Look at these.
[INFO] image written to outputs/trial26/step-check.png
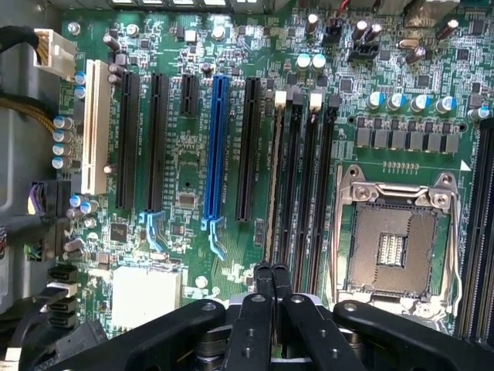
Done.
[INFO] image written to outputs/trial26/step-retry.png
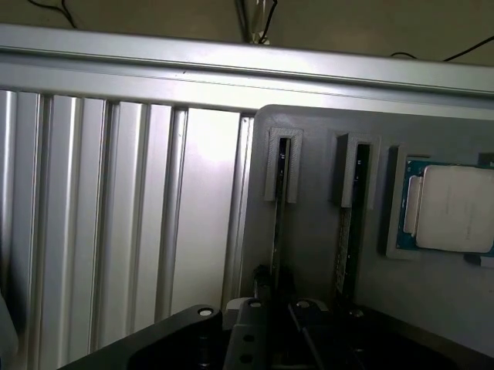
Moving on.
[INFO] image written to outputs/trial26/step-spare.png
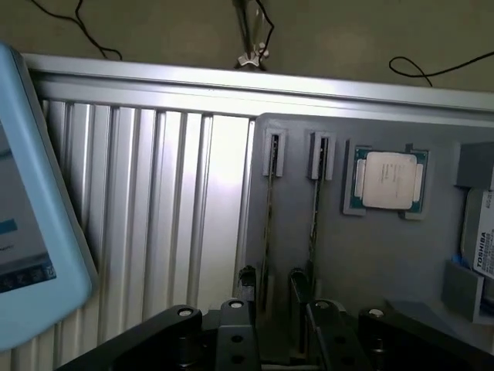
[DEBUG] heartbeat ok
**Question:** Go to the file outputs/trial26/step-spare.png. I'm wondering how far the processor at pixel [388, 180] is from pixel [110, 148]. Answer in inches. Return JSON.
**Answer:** {"estimate_in": 9.0}

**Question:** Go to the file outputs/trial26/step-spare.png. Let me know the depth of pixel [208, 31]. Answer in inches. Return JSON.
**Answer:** {"estimate_in": 44.0}

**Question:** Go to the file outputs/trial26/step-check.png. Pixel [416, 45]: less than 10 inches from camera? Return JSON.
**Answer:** {"estimate": true}

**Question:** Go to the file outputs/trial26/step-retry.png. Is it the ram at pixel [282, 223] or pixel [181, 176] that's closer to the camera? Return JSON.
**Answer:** {"estimate": "ram at pixel [282, 223]"}

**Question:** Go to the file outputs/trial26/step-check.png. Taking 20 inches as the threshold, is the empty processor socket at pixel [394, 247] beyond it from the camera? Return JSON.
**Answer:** {"estimate": false}

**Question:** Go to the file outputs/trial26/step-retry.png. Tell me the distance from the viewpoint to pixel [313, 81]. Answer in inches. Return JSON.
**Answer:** {"estimate_in": 6.7}

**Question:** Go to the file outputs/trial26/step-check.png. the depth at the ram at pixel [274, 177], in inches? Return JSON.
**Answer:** {"estimate_in": 7.7}

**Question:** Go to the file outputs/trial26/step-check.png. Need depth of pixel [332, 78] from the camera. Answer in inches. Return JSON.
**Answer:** {"estimate_in": 7.5}

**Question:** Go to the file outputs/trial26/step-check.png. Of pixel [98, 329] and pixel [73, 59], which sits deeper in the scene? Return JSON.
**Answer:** {"estimate": "pixel [73, 59]"}

